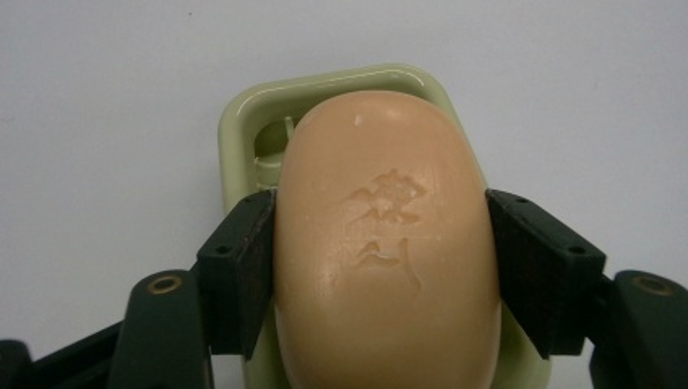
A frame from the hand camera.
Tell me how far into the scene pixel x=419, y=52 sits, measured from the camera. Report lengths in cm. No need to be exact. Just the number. 18
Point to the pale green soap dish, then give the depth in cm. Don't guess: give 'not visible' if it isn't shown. x=244, y=138, 13 cm
